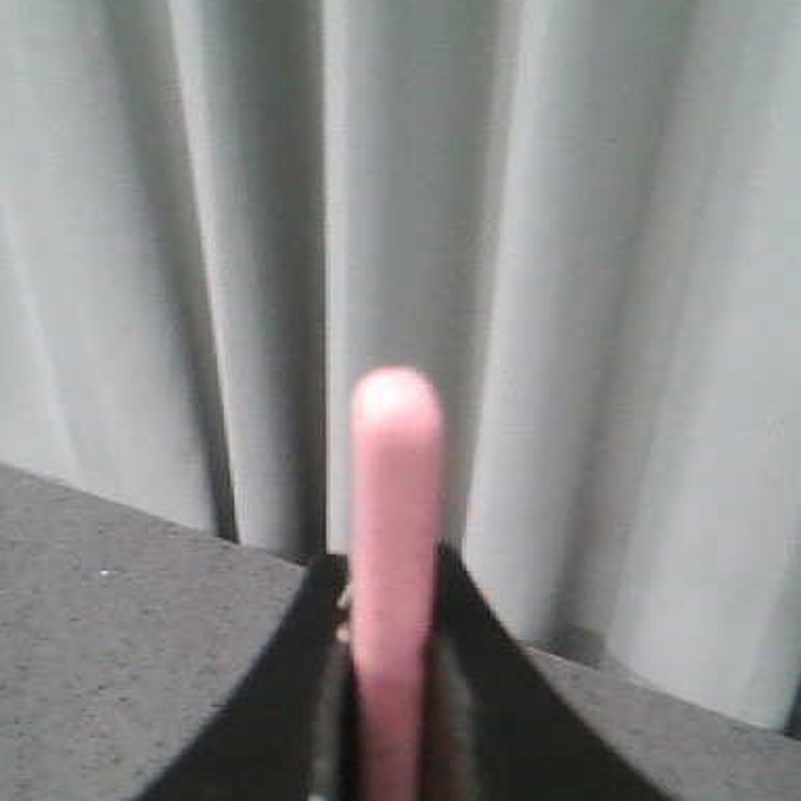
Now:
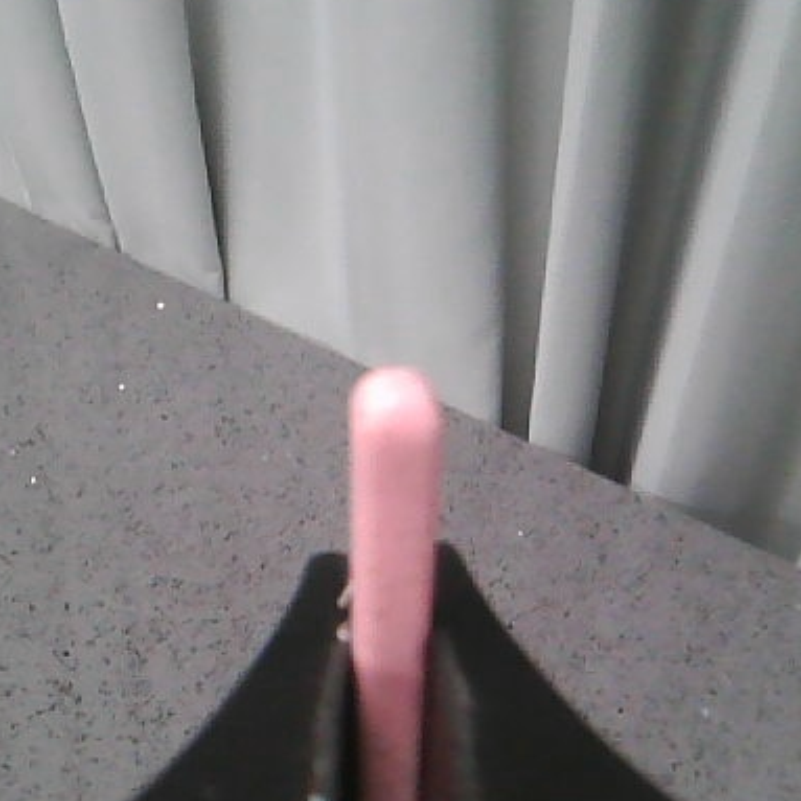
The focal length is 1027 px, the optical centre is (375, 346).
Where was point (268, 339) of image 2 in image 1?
[8, 482]
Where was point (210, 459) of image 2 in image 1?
out of view
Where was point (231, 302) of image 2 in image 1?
out of view
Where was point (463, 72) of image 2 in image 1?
[132, 256]
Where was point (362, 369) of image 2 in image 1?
[94, 497]
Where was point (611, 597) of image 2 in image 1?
hidden
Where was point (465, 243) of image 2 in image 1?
[158, 387]
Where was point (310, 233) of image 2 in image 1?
[33, 387]
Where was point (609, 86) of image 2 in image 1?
[242, 263]
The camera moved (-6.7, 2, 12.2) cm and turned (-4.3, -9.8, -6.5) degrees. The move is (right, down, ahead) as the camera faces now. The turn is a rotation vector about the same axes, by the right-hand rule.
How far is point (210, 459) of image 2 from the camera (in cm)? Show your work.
Same point in image 1: out of view, so can't triangulate
Depth by eye: about 52.4 cm
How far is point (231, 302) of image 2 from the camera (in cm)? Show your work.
Same point in image 1: out of view, so can't triangulate
Depth by eye: about 64.4 cm
